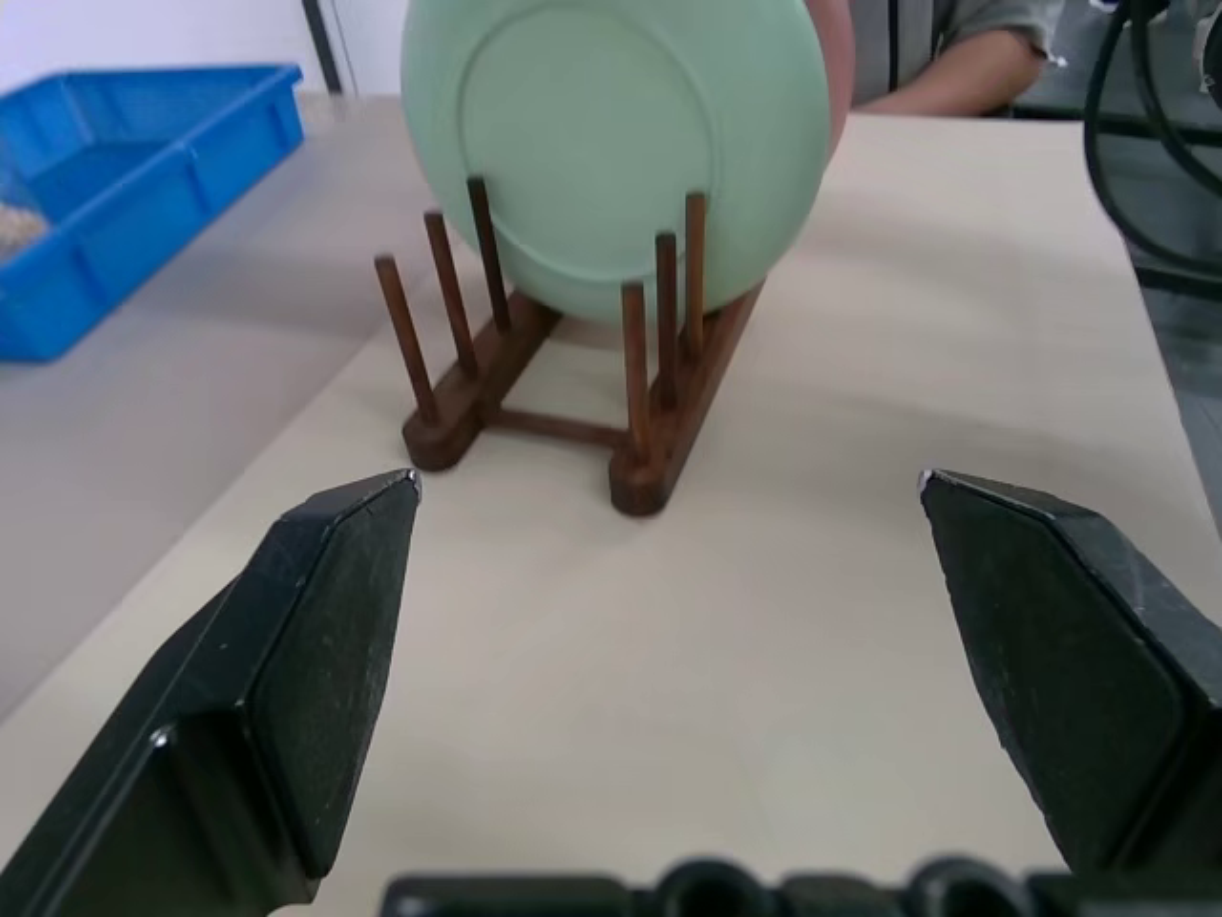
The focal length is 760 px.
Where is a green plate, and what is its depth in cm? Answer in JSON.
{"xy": [596, 109], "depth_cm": 29.0}
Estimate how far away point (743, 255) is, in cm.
32.1
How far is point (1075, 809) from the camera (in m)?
0.071
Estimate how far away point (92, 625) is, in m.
0.269
